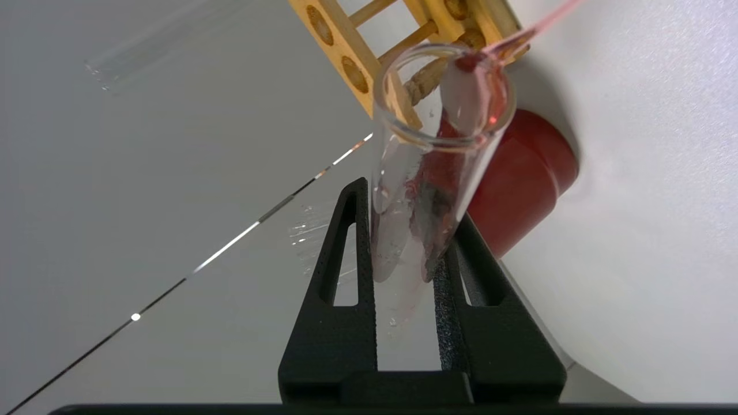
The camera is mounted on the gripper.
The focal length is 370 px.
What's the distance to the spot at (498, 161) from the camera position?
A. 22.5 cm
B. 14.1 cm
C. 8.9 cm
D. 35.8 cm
A
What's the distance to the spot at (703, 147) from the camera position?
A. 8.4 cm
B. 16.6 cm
B
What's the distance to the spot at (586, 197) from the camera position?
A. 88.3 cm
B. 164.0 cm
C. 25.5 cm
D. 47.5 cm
C
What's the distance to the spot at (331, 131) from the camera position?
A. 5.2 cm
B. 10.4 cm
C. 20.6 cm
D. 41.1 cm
D
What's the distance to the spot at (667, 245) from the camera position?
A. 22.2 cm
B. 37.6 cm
A
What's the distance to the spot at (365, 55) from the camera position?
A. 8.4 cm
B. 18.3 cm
B
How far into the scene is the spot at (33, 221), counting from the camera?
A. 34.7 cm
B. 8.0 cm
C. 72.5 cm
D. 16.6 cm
A
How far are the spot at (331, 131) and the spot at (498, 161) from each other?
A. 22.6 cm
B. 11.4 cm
A
